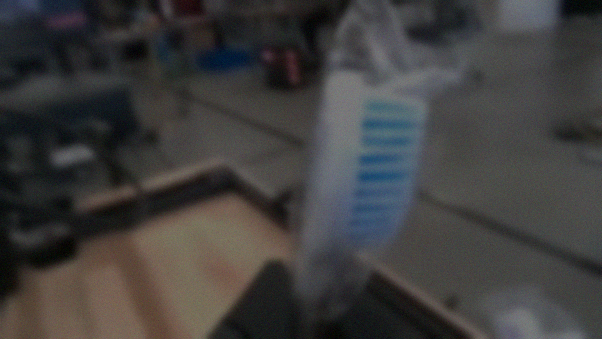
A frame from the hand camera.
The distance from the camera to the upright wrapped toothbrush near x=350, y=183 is 0.08 metres.
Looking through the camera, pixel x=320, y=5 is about 5.02 metres away.
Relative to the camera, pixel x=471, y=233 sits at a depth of 2.19 metres.
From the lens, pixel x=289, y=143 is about 3.55 metres away.
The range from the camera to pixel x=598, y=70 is 4.23 metres.
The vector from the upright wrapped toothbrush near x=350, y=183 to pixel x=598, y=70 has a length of 4.87 metres.
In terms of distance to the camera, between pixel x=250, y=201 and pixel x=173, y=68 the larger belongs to pixel x=173, y=68.
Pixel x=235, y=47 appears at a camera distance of 5.87 metres.
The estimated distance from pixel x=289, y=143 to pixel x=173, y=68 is 3.16 metres.
